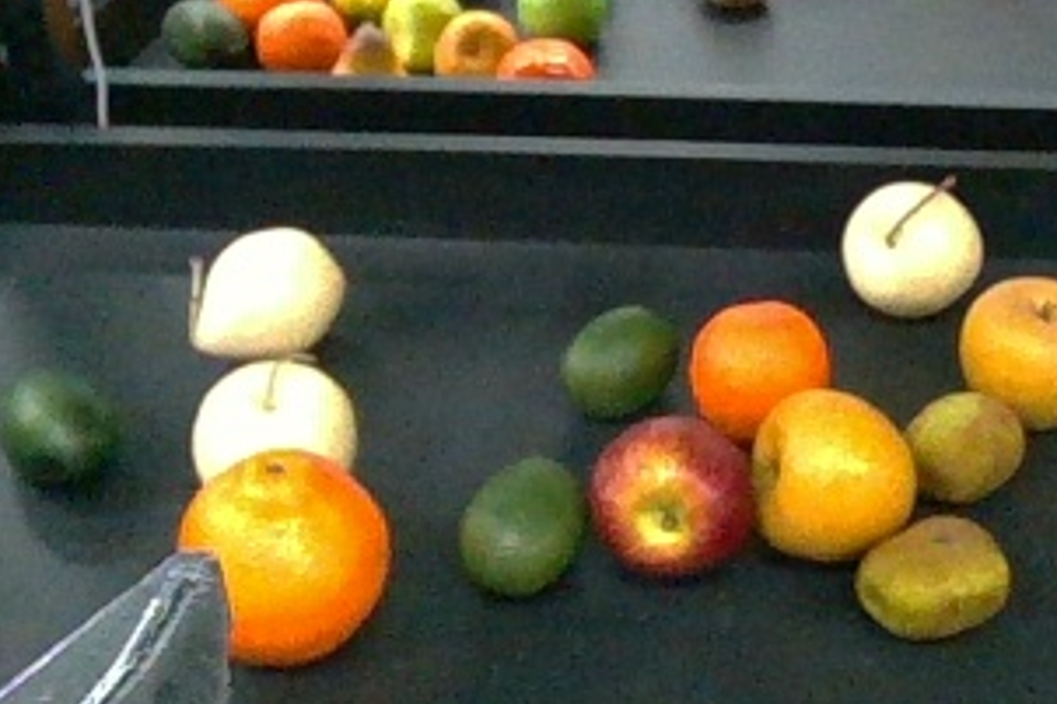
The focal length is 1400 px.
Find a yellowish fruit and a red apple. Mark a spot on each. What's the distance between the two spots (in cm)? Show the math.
Yellowish fruit: pixel (834, 467), depth ≈ 68.6 cm
Red apple: pixel (670, 499), depth ≈ 68.9 cm
Gap across the image ≈ 8.2 cm
Depth gap = 68.9 - 68.6 = 0.3 cm
Total distance = √(gap across the image² + depth gap²) = √(8.2² + 0.3²) = 8.2 cm
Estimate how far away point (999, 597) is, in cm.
66.1
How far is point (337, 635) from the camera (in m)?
0.634
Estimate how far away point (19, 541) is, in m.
0.731
